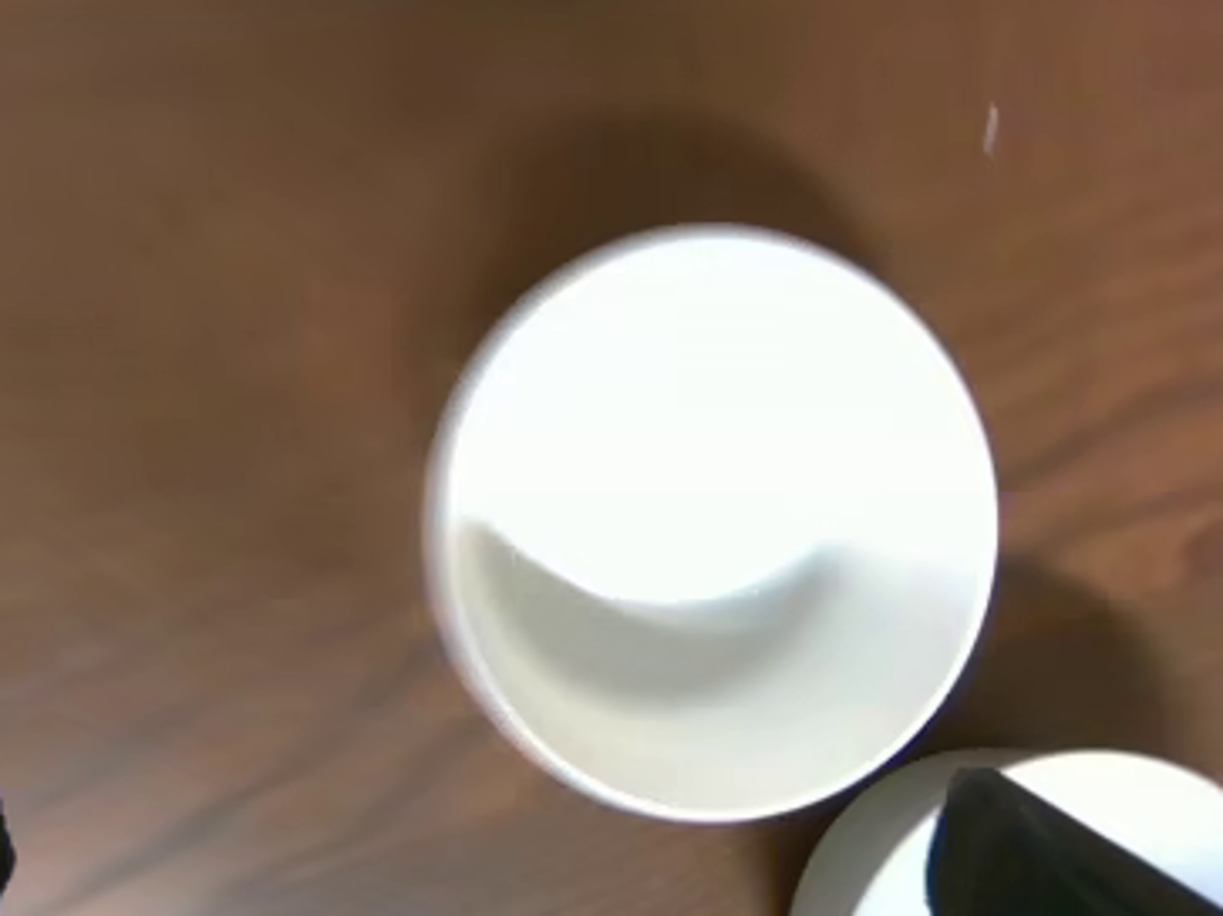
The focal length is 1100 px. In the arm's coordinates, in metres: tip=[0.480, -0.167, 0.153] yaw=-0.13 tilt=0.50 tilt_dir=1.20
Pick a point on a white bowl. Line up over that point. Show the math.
White bowl: at (712, 516)
Where the gripper would land: (366, 634)
Offset right in the picture ≈ 0.082 m
Offset up in the picture ≈ 0.028 m
Picture right, in the arm's axes = (cos(yaw), sin(yaw)) = (cos(-0.13), sin(-0.13)) = (0.992, -0.130)
Picture up, in the arm's axes = (-sin(yaw), cos(yaw)) = (0.130, 0.992)
Move = offset right × picture right + offset up × picture up = 0.082 × (0.992, -0.130) + 0.028 × (0.130, 0.992) = (0.085, 0.017) m
Goal = tip + move = (0.480, -0.167) + (0.085, 0.017) = (0.565, -0.150) m
Length of the move = √(0.085² + 0.017²) = 0.087 m
Lined up before moving (within 0.02 m)? 0.087 ≥ 0.02, so no
